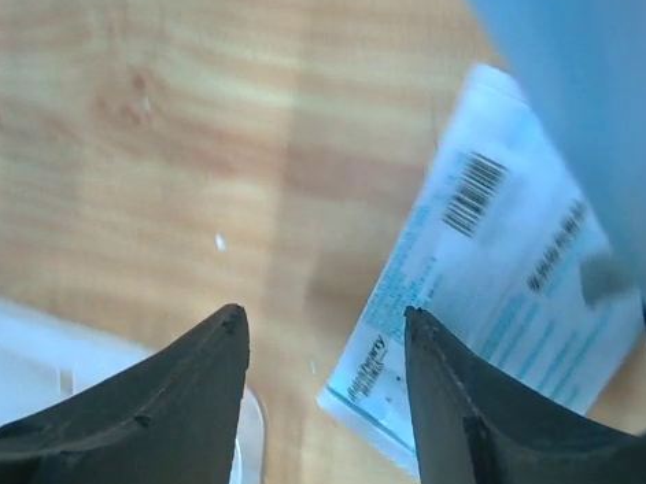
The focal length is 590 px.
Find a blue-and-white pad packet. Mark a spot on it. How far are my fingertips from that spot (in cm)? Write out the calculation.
Where the fingertips would meet: pixel (327, 320), depth: about 14.9 cm
Blue-and-white pad packet: pixel (504, 262), depth: about 13.9 cm
Forward = object depth - fingertip depth = 13.9 - 14.9 = -1.0 cm
Right of the fingertips: about 4.2 cm
Down from the fingertips: about -1.5 cm
Total distance = sqrt(forward^2 + right^2 + down^2) = sqrt((-1.0)^2 + 4.2^2 + (-1.5)^2) = 4.6 cm
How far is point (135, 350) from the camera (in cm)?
20.6
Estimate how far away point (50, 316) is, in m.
0.225
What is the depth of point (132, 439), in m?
0.073
